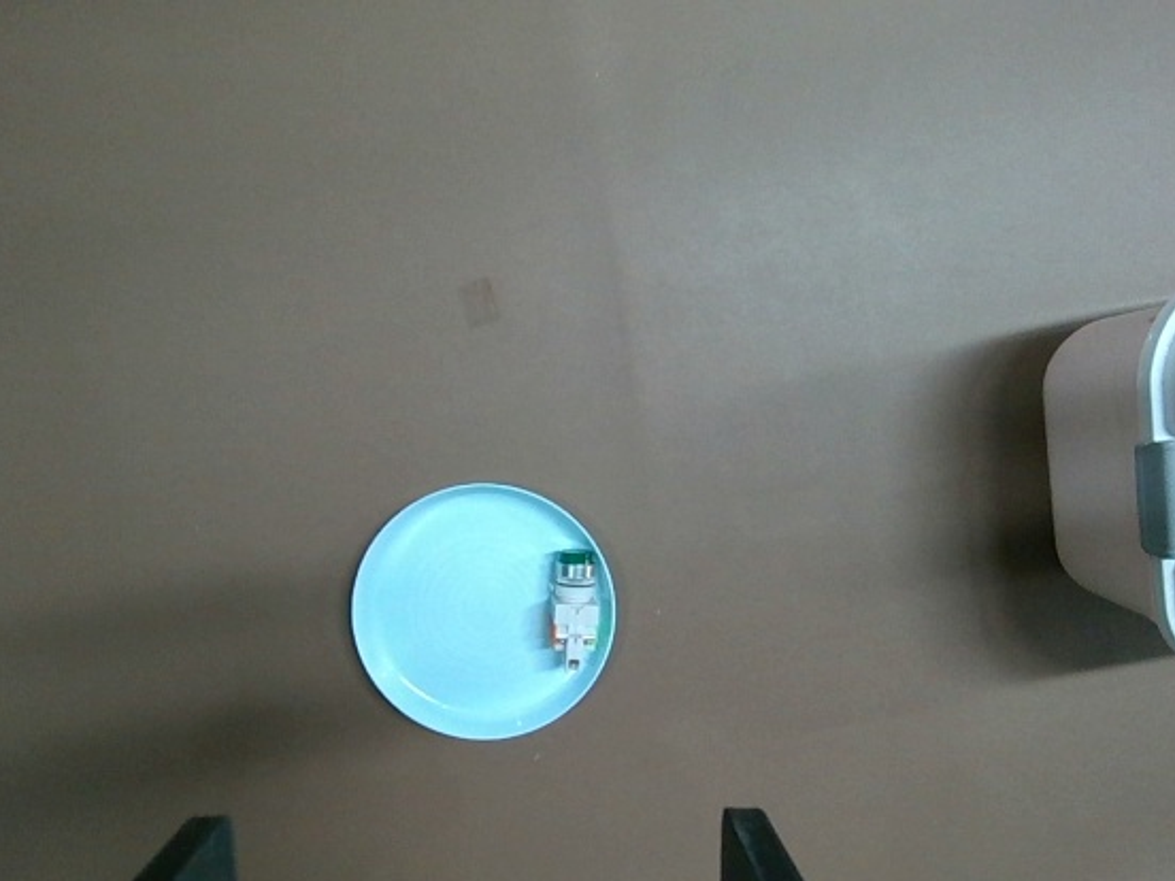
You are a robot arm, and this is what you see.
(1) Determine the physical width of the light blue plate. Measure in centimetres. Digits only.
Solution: 18.7
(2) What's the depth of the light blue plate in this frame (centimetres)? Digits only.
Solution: 59.1
